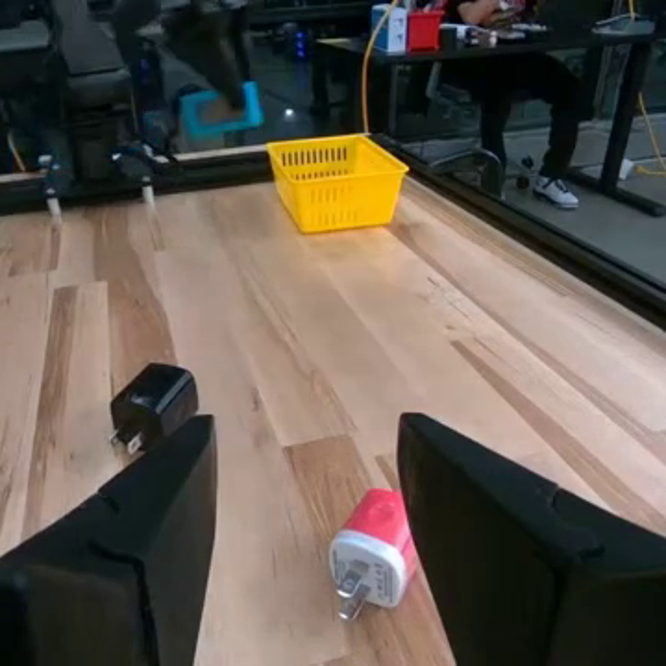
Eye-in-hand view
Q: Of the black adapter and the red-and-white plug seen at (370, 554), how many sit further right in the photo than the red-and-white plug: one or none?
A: none
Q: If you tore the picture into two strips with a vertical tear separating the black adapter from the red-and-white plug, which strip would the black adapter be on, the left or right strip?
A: left
